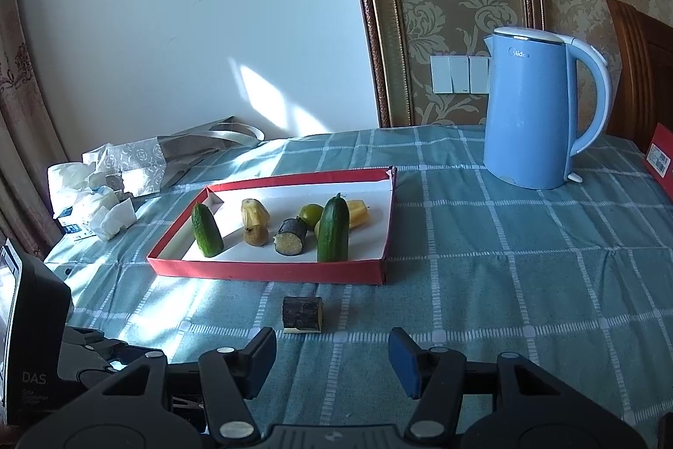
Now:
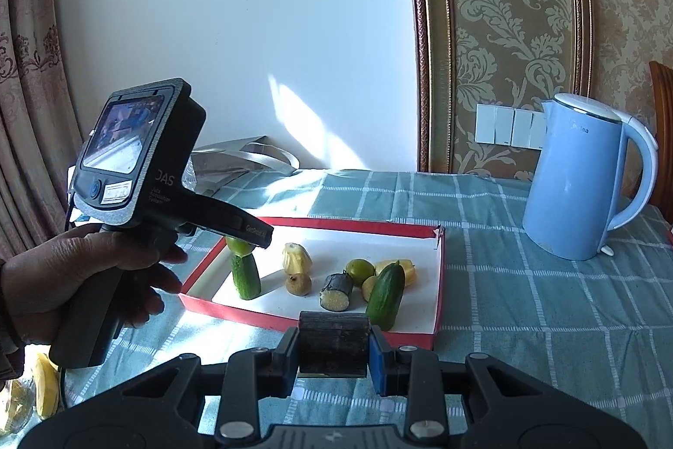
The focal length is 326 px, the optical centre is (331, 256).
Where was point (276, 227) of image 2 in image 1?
[237, 190]
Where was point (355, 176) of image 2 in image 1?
[317, 139]
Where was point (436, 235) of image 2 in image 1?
[389, 176]
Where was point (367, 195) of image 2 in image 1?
[327, 154]
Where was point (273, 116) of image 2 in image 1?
[238, 96]
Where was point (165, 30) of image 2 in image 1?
[127, 30]
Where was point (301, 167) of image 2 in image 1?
[266, 139]
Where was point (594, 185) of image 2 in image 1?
[546, 110]
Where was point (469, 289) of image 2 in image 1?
[425, 222]
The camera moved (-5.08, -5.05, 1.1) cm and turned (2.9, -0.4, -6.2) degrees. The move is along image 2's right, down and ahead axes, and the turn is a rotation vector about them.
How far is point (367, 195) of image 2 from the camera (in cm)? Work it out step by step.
In image 1: (327, 154)
Lens distortion: small
Corrected for the turn = (327, 154) rotated by (-2.9, 0.4, 6.2) degrees = (339, 172)
Parallax in x = 339 − 367 = -28 px
Pixels from centre = 339 − 331 = 8 px
Depth = (focal length × move right − pixels from centre × move ahead) ÷ parallax = (326 × (-5.08) − 8 × 1.1) ÷ (-28) = (-1656.08 − 8.8) ÷ (-28) = -1664.88 ÷ (-28) = 59.5 cm
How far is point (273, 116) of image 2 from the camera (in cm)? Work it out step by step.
In image 1: (238, 96)
Lens distortion: too large to triangulate
Depth by eye ≈ 81.8 cm
